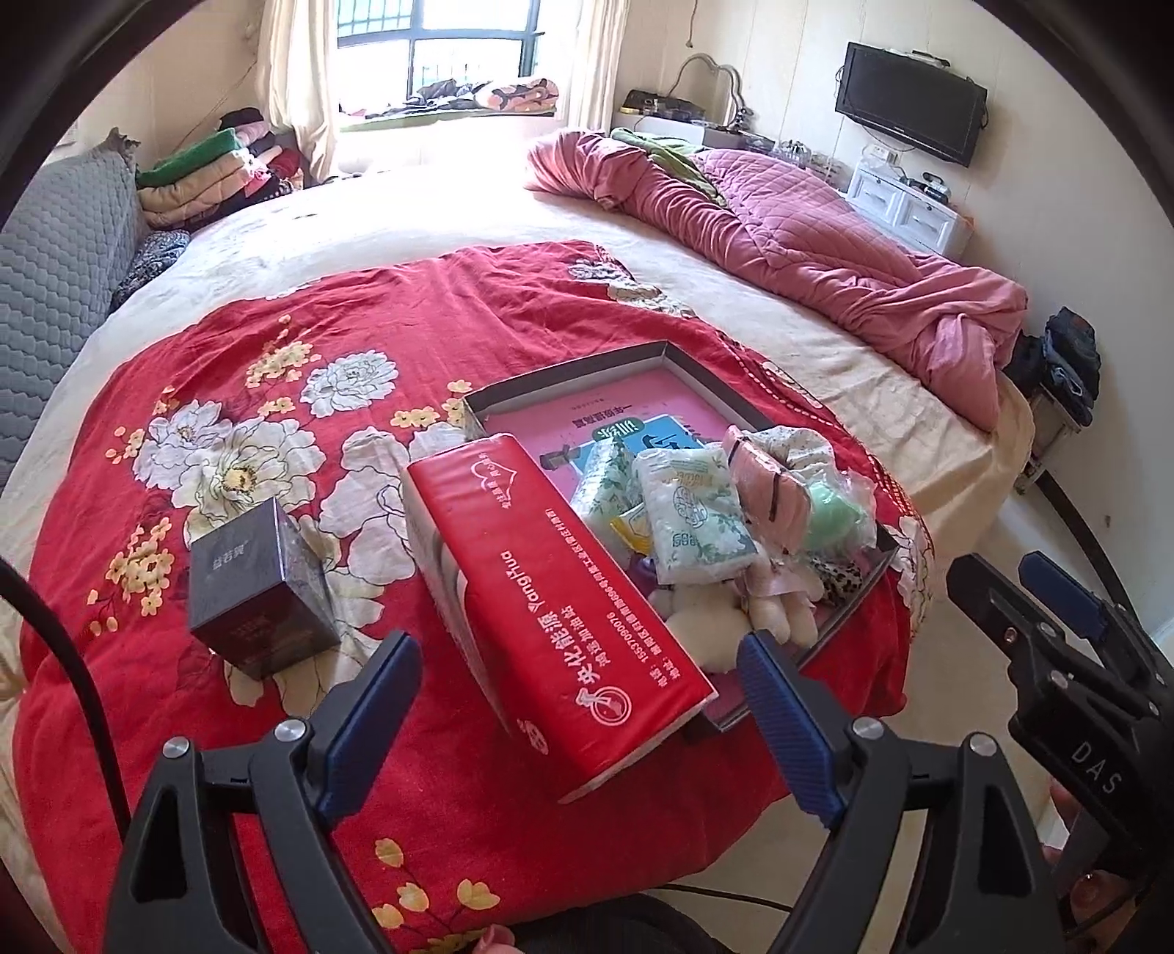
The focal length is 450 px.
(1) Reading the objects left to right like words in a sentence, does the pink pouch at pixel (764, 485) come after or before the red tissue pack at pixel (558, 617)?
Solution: after
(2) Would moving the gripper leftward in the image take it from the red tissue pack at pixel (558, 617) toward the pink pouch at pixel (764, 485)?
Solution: no
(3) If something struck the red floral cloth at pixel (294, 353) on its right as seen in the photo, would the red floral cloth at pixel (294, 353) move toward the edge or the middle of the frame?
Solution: the edge
